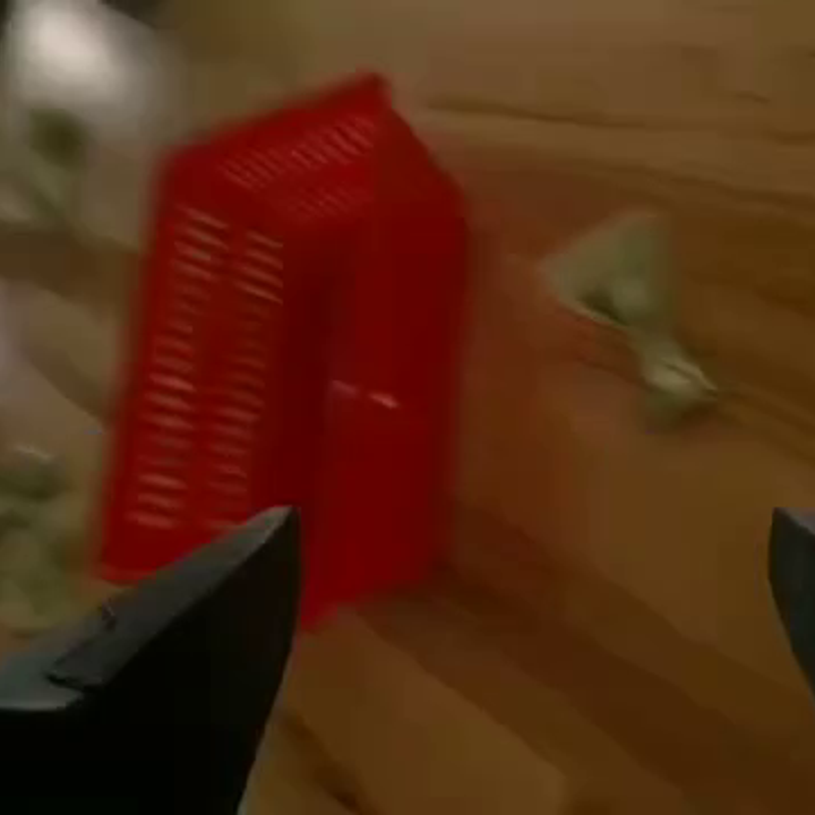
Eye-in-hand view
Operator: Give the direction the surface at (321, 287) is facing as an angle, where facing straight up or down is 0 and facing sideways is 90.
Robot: about 4 degrees
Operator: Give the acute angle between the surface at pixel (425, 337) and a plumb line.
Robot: about 11 degrees
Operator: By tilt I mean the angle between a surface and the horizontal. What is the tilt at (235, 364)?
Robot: about 81 degrees
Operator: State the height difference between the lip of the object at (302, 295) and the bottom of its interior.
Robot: about 54 millimetres
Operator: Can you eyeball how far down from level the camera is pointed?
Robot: about 48 degrees
